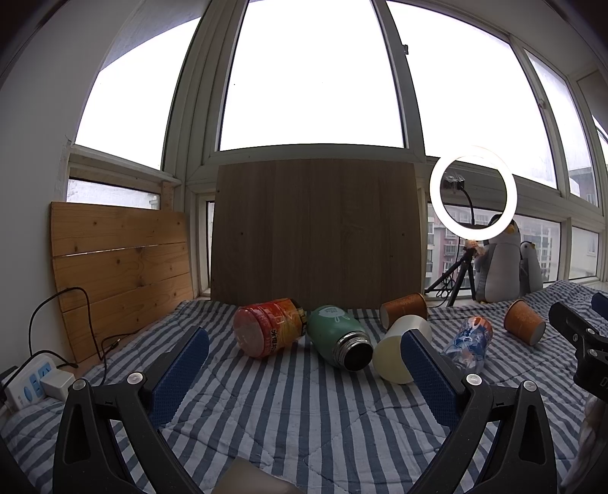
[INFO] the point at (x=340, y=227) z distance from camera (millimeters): 569
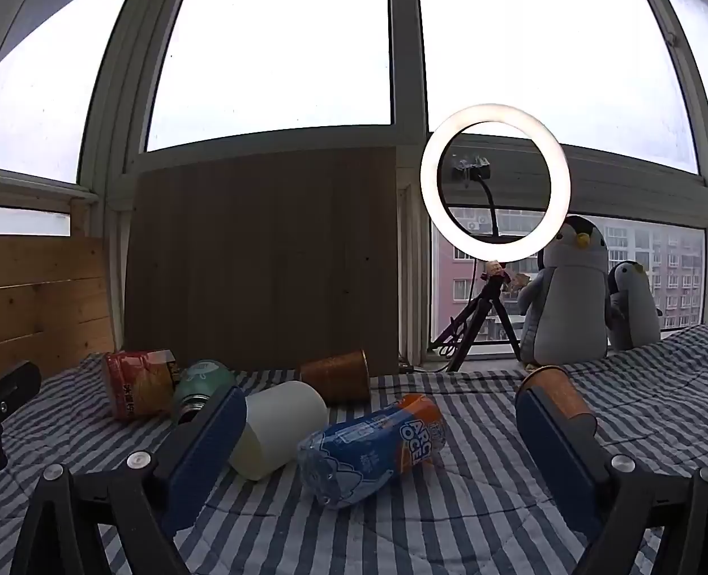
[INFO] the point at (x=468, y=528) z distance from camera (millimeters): 199
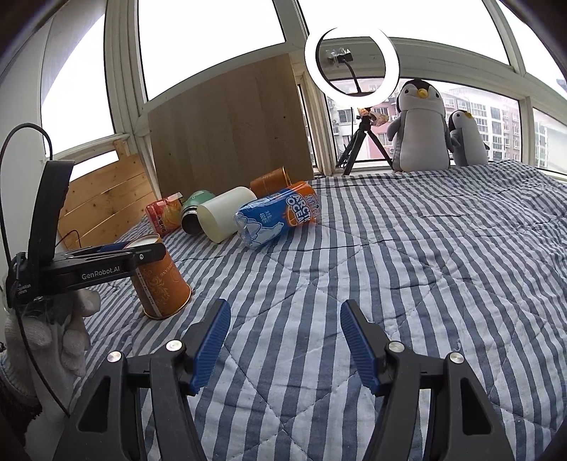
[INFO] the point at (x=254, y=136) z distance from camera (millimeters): 559
